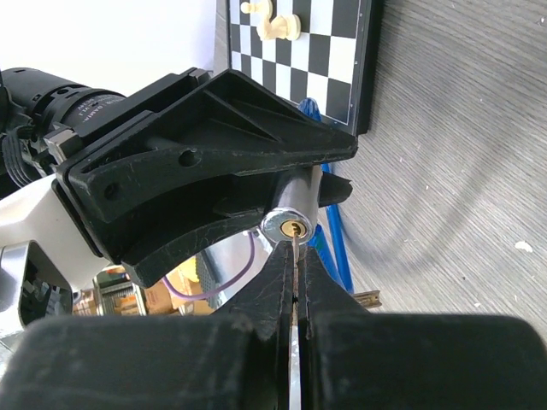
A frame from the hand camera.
### From where the camera stands, is the surface at column 12, row 79 or the surface at column 273, row 127 closer?
the surface at column 273, row 127

### From where the camera stands, is the surface at column 328, row 52 or the surface at column 30, row 294 closer?
the surface at column 30, row 294

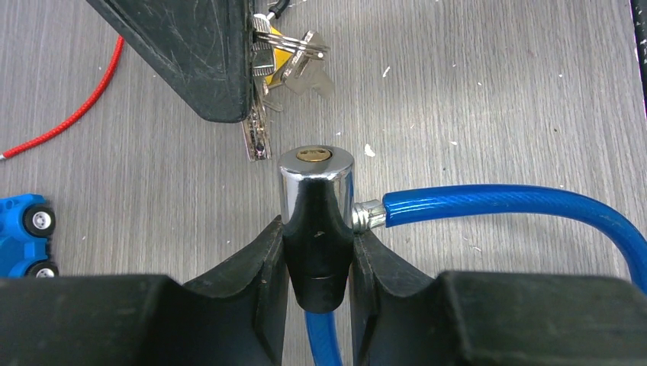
### From where the camera stands, is the surface at column 352, row 238 or the surface at column 242, row 200 closer?
the surface at column 352, row 238

### From where the camera stands, is the surface at column 557, row 75 or the surface at column 178, row 117 closer?
the surface at column 557, row 75

